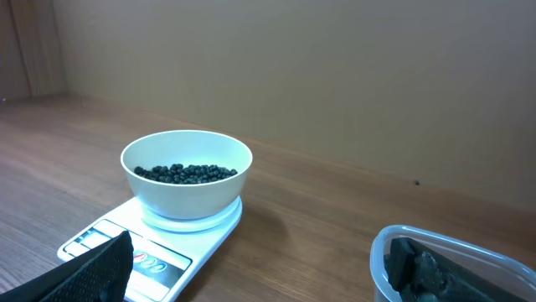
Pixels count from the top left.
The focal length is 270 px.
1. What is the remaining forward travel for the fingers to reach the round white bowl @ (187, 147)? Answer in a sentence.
Ignoring sideways offset, the round white bowl @ (187, 147) is ahead of the fingertips along the gripper's axis by 324 mm.
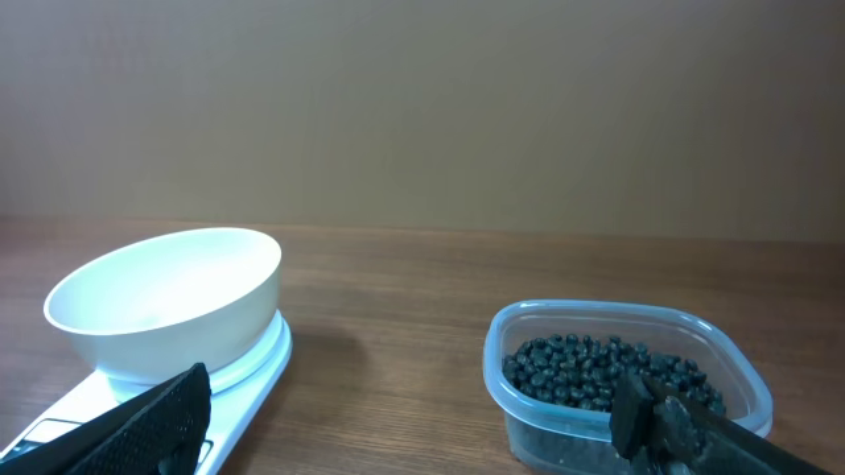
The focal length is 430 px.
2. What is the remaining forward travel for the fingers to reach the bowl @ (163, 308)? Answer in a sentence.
Ignoring sideways offset, the bowl @ (163, 308) is ahead of the fingertips along the gripper's axis by 255 mm.
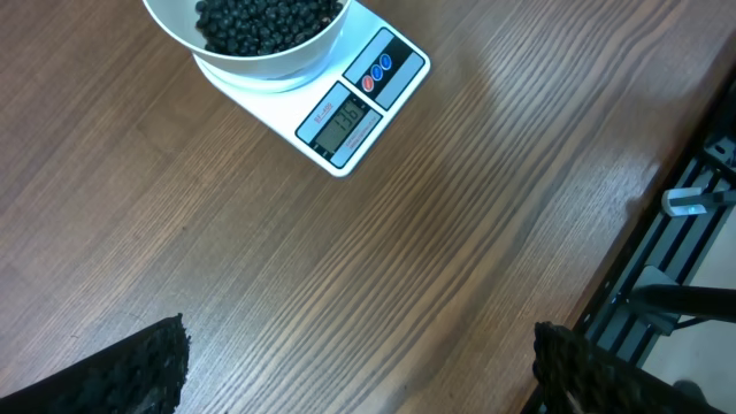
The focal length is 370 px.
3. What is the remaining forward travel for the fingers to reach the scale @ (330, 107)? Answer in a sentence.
Ignoring sideways offset, the scale @ (330, 107) is ahead of the fingertips along the gripper's axis by 279 mm.
